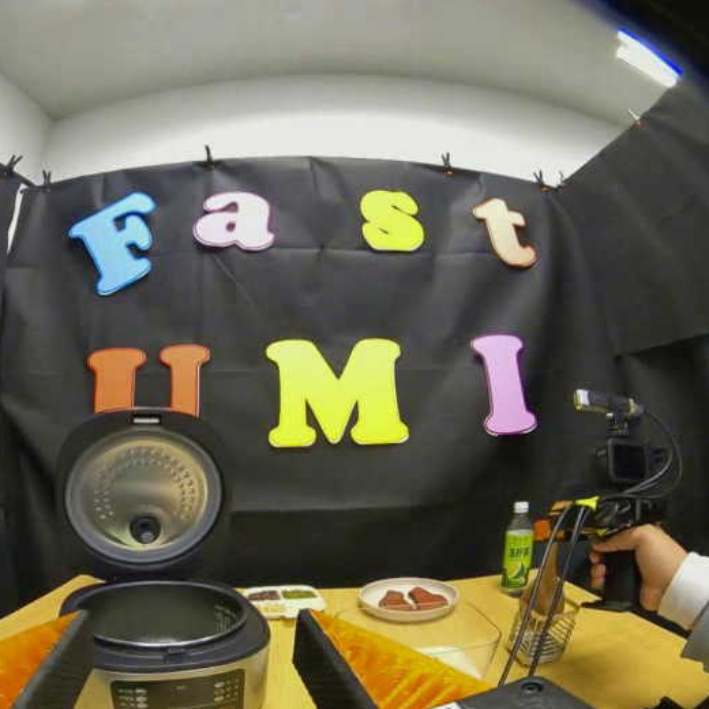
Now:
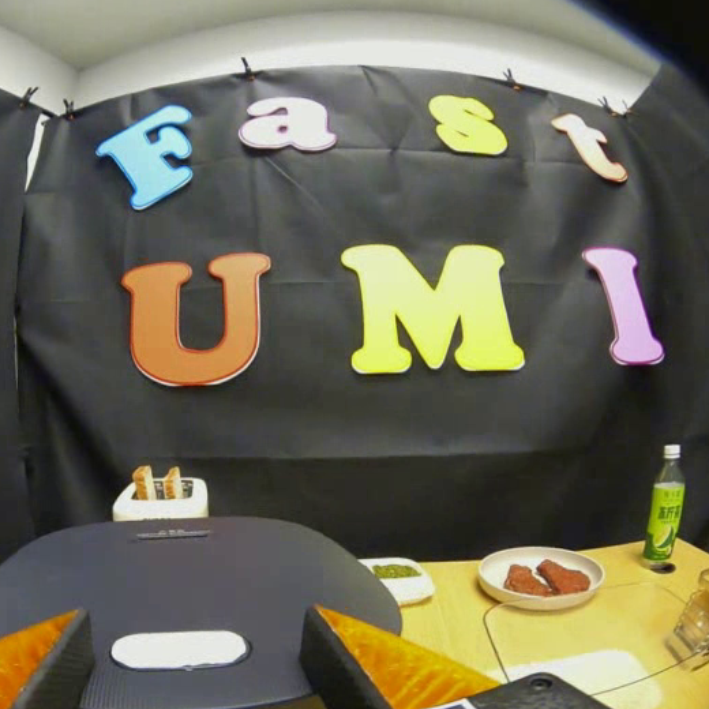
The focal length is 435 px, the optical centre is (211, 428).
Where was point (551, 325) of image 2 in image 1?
[435, 404]
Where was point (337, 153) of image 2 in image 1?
[273, 252]
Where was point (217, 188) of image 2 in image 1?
[170, 282]
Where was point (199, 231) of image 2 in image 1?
[154, 319]
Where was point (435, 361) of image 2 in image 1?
[335, 437]
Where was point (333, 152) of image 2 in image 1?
[270, 251]
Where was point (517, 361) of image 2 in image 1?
[402, 436]
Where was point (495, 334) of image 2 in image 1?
[385, 414]
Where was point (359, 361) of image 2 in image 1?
[274, 437]
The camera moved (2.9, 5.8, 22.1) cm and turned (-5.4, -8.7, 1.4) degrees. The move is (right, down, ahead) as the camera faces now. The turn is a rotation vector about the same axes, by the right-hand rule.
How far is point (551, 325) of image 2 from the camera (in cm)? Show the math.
Match in image 1: (435, 404)
Lens distortion: too large to triangulate
Estimated depth ≈ 61.9 cm
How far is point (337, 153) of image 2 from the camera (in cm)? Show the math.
Match in image 1: (273, 252)
Lens distortion: too large to triangulate
Estimated depth ≈ 72.4 cm
